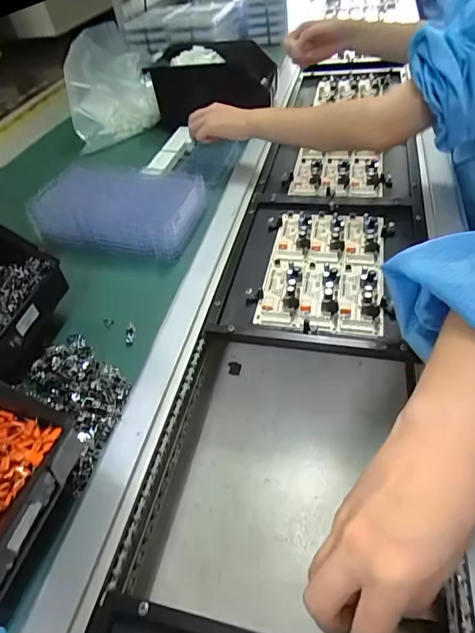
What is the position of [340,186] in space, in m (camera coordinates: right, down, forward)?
(0.153, -0.192, 0.597)

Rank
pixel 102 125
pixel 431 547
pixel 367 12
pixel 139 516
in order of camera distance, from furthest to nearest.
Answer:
pixel 367 12, pixel 102 125, pixel 139 516, pixel 431 547

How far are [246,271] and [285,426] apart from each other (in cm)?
19.3

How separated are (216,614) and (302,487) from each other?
0.139 metres

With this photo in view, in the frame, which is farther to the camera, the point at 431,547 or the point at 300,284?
the point at 300,284

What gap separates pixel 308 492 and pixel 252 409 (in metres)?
0.114

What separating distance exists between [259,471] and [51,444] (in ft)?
0.753

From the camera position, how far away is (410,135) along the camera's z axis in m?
0.543

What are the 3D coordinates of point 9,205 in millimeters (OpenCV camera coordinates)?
(-452, -220, 798)

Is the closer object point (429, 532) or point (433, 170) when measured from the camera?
point (429, 532)

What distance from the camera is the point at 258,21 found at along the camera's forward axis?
127.1cm

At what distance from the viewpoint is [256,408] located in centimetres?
49.3

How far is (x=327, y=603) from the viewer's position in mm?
231

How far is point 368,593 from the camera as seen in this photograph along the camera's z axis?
0.714 ft

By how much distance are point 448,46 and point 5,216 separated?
2.570 ft

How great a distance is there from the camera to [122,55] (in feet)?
2.380

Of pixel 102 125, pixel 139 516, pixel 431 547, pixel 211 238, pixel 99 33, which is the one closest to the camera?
pixel 431 547

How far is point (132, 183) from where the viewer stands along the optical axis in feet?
1.944

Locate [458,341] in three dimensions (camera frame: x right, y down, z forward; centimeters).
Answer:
(15.4, 1.8, 28.1)

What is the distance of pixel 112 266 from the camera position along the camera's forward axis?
52.8cm

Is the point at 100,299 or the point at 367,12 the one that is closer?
the point at 100,299

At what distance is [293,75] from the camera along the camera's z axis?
1.033 metres

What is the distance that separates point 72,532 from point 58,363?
6.56 inches
